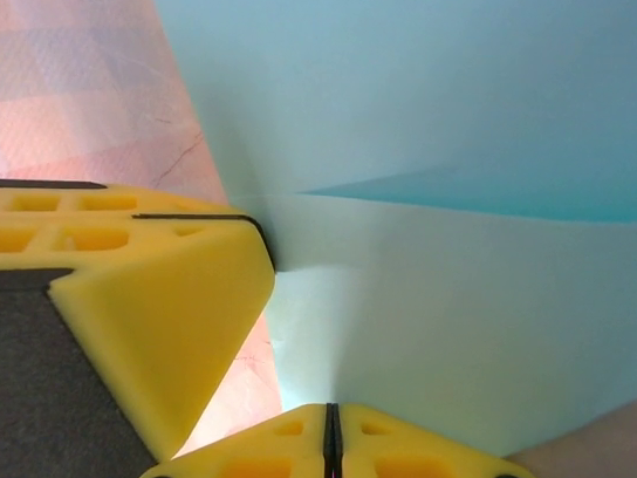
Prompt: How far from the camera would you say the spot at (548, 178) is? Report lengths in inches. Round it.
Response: 2 in

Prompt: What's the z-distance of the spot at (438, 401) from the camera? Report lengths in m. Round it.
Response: 0.07 m

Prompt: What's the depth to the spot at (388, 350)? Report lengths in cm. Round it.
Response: 8 cm

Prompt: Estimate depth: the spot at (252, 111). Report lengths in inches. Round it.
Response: 3 in

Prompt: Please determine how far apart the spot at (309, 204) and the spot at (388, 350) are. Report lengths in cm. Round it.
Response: 3 cm

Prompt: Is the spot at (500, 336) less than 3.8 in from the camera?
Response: Yes

